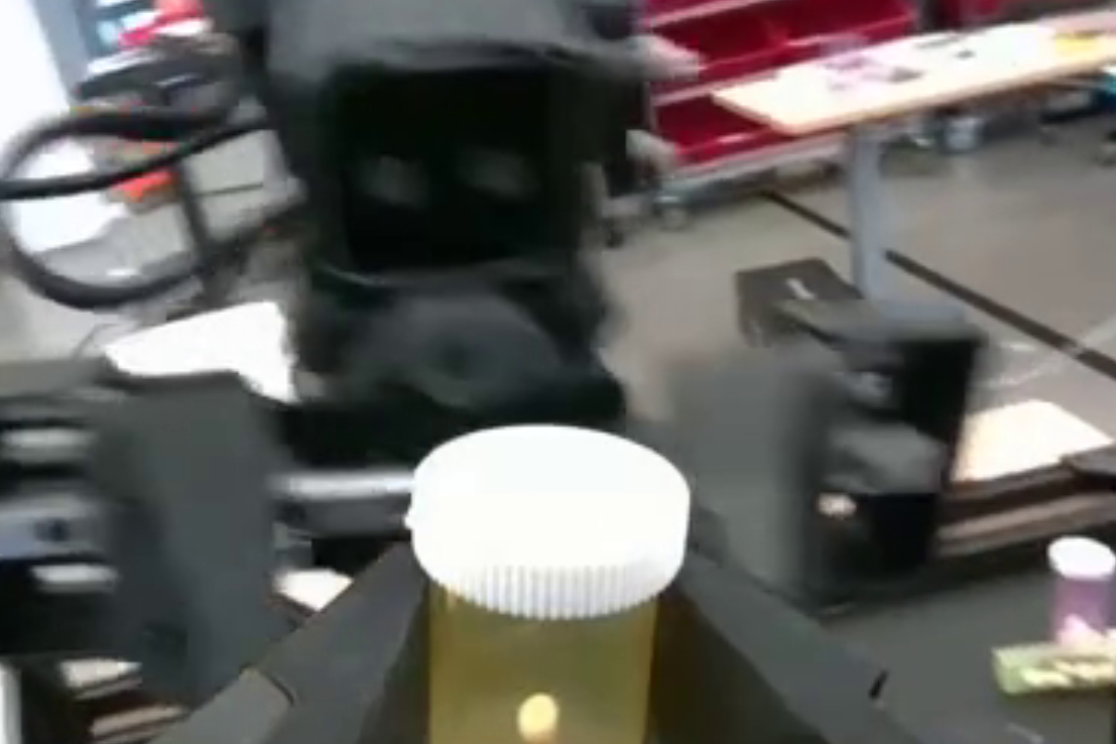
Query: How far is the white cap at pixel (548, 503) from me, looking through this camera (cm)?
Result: 9.3 centimeters or so.
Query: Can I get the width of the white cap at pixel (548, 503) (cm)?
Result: It measures about 1.9 centimeters.
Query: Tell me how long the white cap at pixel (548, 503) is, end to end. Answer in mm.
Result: That's around 27 millimeters.
